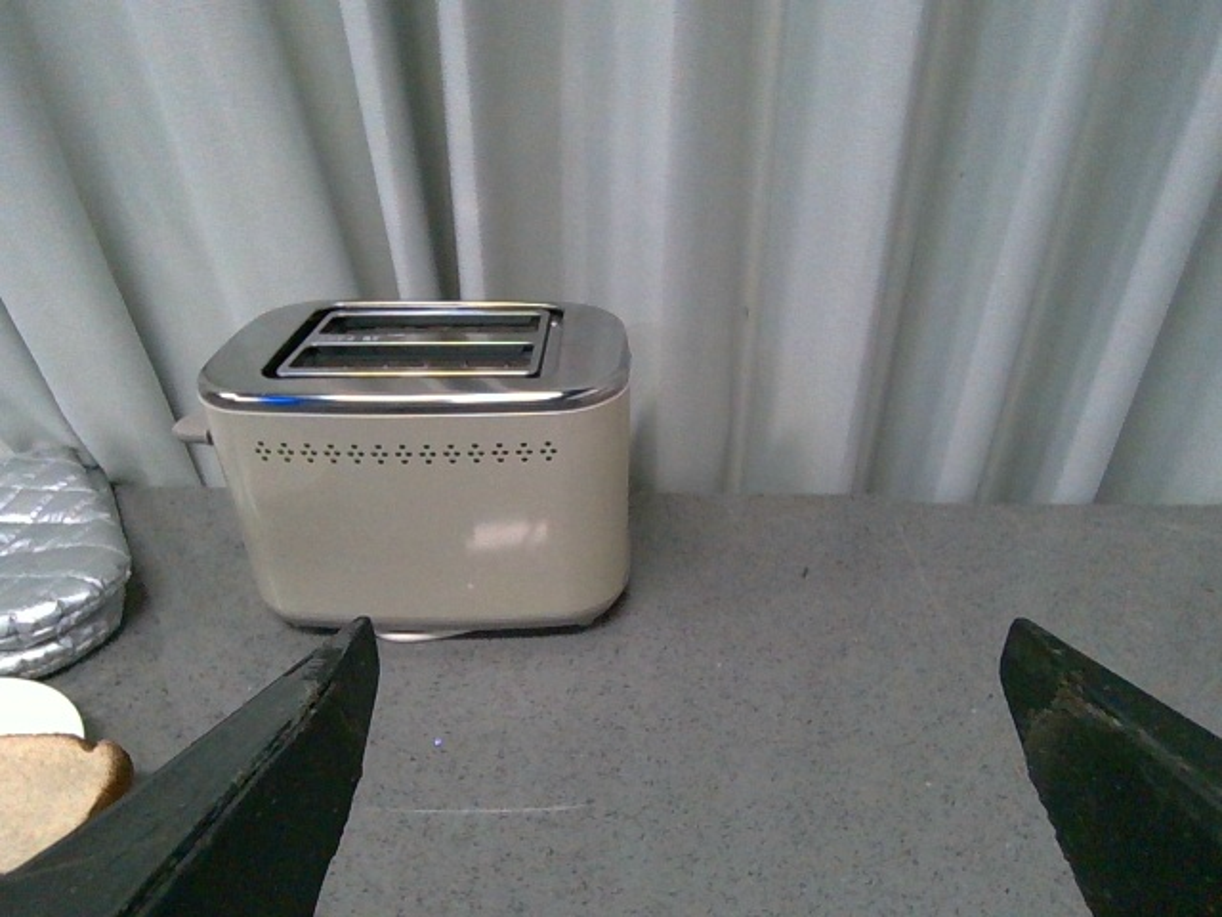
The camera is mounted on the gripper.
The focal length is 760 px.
[request] How much is the width of the toaster at (x=422, y=453)? A rough figure will do.
[reply] 23 cm
[request] Say the depth of the silver oven mitt at (x=65, y=562). A rough figure will do.
[reply] 50 cm
